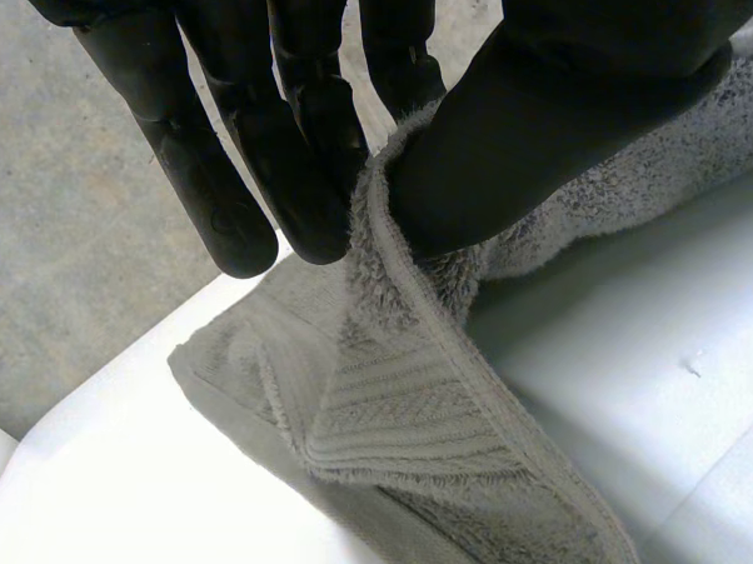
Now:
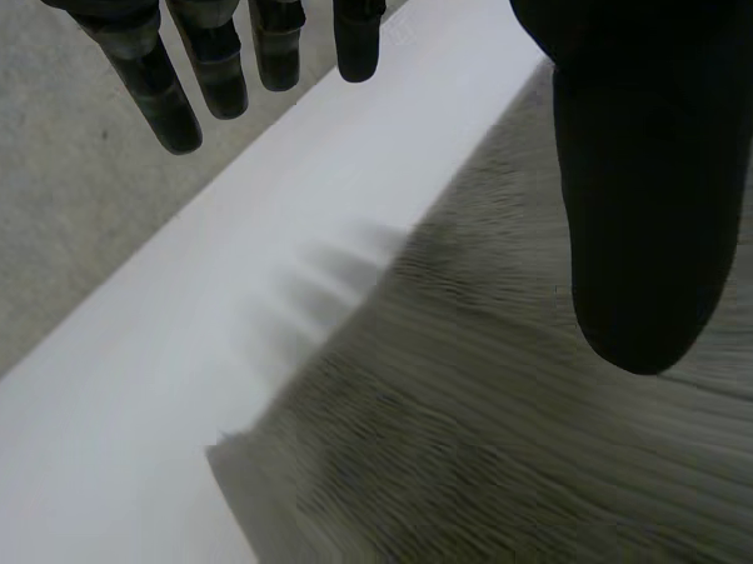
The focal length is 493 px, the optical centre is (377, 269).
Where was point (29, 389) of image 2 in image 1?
[124, 375]
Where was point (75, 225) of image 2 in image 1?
[178, 245]
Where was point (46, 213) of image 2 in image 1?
[158, 233]
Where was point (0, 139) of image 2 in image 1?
[133, 172]
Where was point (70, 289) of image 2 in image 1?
[167, 297]
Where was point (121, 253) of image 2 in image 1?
[211, 271]
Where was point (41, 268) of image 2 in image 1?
[148, 277]
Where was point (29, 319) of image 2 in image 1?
[132, 318]
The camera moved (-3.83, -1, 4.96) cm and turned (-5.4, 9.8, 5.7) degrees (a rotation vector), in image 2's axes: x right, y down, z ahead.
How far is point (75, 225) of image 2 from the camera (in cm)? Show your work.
In image 1: (178, 245)
Lens distortion: small
With the camera's turn undone = (178, 245) rotated by (5.4, -9.8, -5.7) degrees = (66, 220)
Shift in x = 66 − 75 = -9 px, too small to triangulate
Estimated depth ≈ 47.7 cm
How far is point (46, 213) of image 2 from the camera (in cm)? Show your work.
In image 1: (158, 233)
Lens distortion: small
With the camera's turn undone = (158, 233) rotated by (5.4, -9.8, -5.7) degrees = (39, 209)
Shift in x = 39 − 46 = -7 px, too small to triangulate
Estimated depth ≈ 46.1 cm
